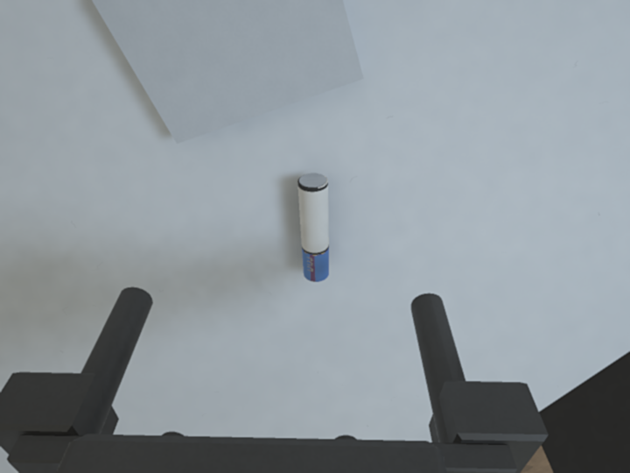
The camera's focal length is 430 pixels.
ok so the battery near (314, 225) and the spot at (350, 266), which one is further away from the camera in this shot
the spot at (350, 266)

ok so the spot at (35, 98) and the spot at (276, 360), which one is further away from the camera in this shot
the spot at (276, 360)

ok so the spot at (573, 176) and the spot at (566, 338), which one is further away from the camera in this shot
the spot at (566, 338)

ok so the spot at (239, 95) and the spot at (248, 352), which one is further away from the camera in this shot
the spot at (248, 352)

Measure the spot at (573, 176) to the battery near (314, 225), straight line.
approximately 9.6 cm

